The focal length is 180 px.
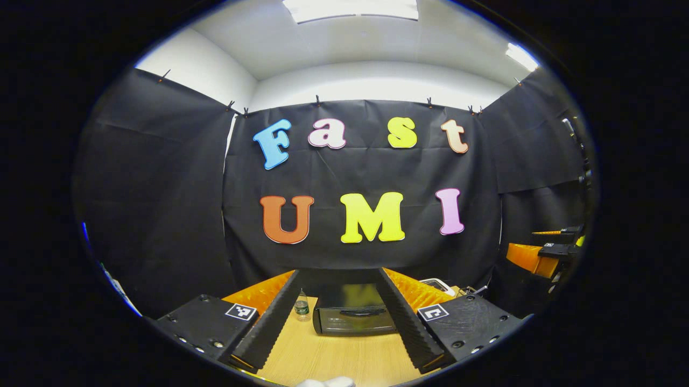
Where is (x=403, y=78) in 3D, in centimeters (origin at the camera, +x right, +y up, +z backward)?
(52.2, 114.7, -104.7)

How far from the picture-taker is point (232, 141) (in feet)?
2.882

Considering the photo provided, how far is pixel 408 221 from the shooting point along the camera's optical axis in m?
0.820

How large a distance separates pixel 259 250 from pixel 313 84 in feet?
5.138

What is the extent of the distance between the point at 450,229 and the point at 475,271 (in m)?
0.402

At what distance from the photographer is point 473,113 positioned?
0.802 meters

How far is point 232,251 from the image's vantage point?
783 mm

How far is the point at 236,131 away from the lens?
89.0cm

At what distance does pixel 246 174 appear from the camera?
86.6cm

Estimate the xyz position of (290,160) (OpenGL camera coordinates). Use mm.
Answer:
(-279, 223, -884)

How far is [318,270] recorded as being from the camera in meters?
0.771

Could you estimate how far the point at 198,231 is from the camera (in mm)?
607

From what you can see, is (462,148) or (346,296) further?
(462,148)

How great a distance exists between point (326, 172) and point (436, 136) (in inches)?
27.79

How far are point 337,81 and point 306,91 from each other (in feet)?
0.977

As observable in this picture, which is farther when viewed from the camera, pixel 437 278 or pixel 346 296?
pixel 437 278

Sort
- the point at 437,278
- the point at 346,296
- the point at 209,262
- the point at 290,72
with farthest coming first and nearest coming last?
the point at 290,72 > the point at 437,278 > the point at 209,262 > the point at 346,296

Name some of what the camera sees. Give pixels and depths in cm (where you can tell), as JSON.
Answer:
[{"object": "small metal holder", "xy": [466, 290]}, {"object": "black electric oven", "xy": [355, 318], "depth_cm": 37.5}, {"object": "wooden table", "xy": [333, 360]}, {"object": "plastic bottle", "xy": [302, 307], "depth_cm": 48.3}]
